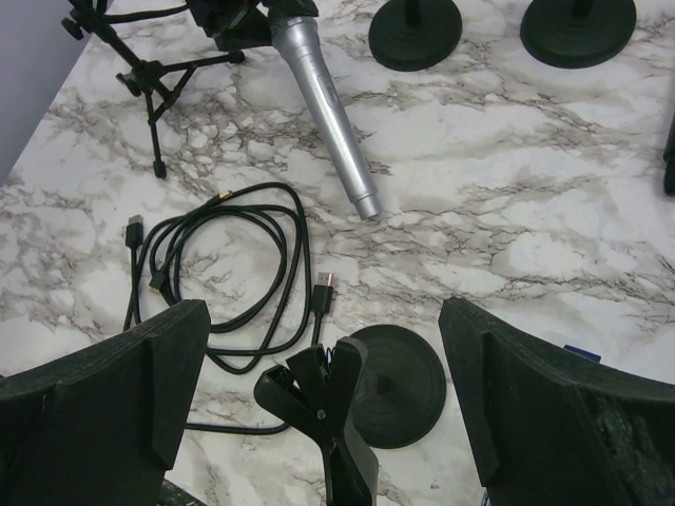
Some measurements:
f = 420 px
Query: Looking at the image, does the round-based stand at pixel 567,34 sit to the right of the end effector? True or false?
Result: True
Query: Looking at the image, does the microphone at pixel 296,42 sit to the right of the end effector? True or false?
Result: False
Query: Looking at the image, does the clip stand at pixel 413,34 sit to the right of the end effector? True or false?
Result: True
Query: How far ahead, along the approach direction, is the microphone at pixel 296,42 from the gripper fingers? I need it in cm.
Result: 32.3 centimeters ahead.
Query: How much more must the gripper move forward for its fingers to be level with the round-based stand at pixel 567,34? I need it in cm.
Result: It's 37.1 centimeters.
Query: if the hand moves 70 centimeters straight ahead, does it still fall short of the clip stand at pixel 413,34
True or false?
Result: False
